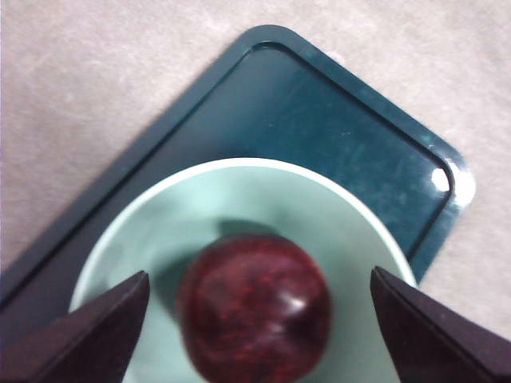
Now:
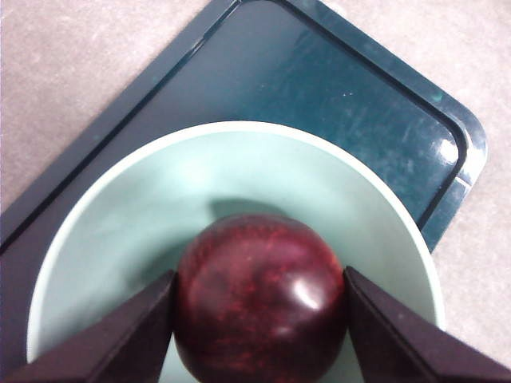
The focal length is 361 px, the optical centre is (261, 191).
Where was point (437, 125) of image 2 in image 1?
[426, 162]
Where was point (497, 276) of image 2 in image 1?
[483, 300]
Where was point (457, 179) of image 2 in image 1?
[444, 211]
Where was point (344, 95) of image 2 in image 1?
[343, 134]
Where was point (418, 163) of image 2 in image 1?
[410, 196]
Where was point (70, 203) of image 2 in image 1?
[98, 228]
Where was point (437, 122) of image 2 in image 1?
[426, 159]
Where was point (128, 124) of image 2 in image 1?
[150, 158]
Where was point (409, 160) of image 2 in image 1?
[402, 193]
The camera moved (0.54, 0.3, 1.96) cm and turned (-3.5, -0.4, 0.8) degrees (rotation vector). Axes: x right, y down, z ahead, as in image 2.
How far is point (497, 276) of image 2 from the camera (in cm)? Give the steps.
Match in image 1: (483, 300)
Lens distortion: small
With the camera's turn undone = (483, 300) rotated by (3.5, 0.4, -0.8) degrees = (484, 274)
Shift in x = 484 − 497 = -13 px
Pixels from centre = 484 − 261 = 223 px
Depth = (focal length × move right − pixels from centre × move ahead) / shift = (361 × 0.54 − 223 × 1.96) / (-13) = (194.94 − 437.08) / (-13) = -242.14 / (-13) = 18.6 cm
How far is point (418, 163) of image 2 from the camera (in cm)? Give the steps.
Match in image 1: (410, 196)
Lens distortion: small
With the camera's turn undone = (410, 196) rotated by (3.5, 0.4, -0.8) degrees = (413, 172)
Shift in y = 172 − 163 = 9 px, too small to triangulate
Estimated depth ≈ 18.3 cm
